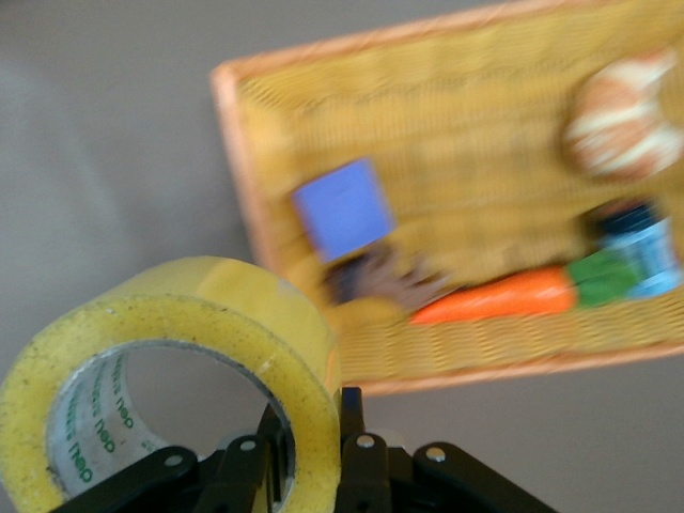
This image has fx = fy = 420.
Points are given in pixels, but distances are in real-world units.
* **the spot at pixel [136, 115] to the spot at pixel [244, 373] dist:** 0.344m
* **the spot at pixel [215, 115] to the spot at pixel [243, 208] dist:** 0.087m
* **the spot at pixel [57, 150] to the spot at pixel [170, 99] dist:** 0.124m
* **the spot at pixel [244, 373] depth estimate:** 0.122m
